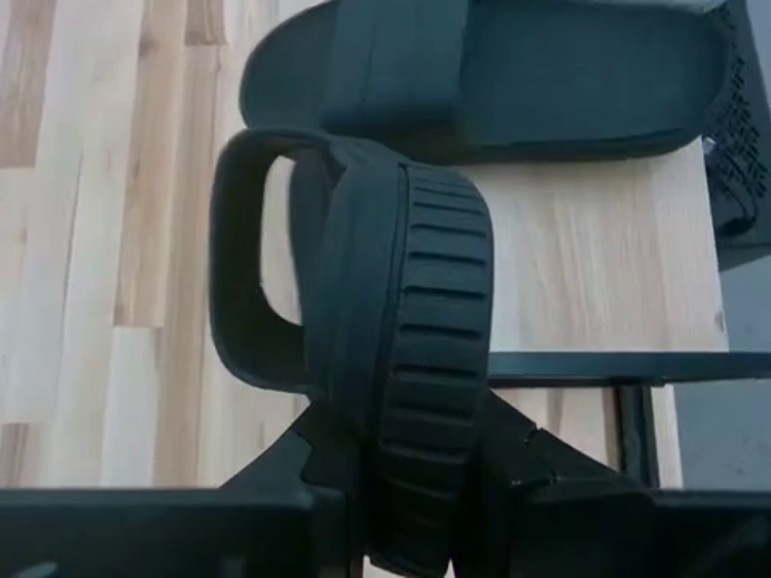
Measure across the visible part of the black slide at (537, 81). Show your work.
Physical size: about 23.8 cm
Opposite edges: (243, 81), (723, 81)
Apparent size = 723 - 243 = 480 px
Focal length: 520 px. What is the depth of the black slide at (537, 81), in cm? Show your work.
Distance from the camera = focal length * physical size / apparent size = 520 * 23.8 / 480 = 25.8 cm
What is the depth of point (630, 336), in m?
0.262
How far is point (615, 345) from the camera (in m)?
0.262
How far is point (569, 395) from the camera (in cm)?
40.2
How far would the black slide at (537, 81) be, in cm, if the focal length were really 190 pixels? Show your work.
Distance from the camera = focal length * physical size / apparent size = 190 * 23.8 / 480 = 9.4 cm
